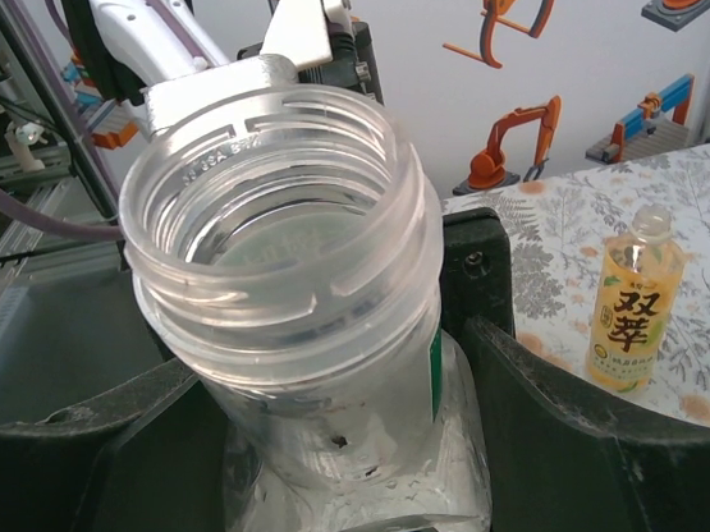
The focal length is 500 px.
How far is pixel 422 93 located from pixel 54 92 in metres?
0.515

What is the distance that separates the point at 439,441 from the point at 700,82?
3.203 feet

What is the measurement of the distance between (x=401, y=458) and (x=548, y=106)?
33.06 inches

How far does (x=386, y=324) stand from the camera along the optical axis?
3.04 inches

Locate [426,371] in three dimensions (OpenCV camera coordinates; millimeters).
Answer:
(13, 20, 94)

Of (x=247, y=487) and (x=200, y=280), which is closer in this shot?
(x=200, y=280)

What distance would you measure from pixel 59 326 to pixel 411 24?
2.228 ft

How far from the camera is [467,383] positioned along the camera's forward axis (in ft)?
0.415

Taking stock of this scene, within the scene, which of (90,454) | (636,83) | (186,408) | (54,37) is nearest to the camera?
(90,454)

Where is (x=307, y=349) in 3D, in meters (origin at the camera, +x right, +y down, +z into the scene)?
(-0.007, 0.012, 0.074)

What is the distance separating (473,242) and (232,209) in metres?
0.074

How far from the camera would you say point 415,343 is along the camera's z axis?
0.085 metres

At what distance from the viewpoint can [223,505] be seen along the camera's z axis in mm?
112

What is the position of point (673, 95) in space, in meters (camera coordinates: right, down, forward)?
(0.544, -0.291, 0.831)

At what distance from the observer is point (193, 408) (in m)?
0.094

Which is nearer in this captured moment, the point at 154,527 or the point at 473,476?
the point at 154,527

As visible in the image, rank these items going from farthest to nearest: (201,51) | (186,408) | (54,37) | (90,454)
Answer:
(54,37), (201,51), (186,408), (90,454)

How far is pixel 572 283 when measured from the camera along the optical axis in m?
0.639

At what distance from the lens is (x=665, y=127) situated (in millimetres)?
871

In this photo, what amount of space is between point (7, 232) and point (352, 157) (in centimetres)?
113.7

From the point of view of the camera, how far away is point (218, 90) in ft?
0.431

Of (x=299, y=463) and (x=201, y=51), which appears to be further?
(x=201, y=51)

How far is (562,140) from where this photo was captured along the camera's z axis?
2.833 feet
